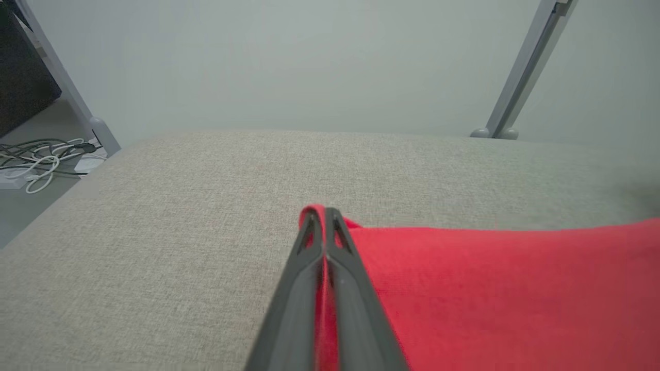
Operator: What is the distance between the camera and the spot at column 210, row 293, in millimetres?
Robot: 162 millimetres.
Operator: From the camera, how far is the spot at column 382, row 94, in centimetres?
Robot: 55.7 centimetres.
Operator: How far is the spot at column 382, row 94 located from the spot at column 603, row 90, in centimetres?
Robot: 48.2 centimetres.
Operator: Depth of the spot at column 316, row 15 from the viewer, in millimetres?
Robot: 463 millimetres.
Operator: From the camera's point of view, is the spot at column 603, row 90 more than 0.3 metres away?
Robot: Yes.
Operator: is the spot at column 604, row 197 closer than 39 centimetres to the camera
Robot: Yes.
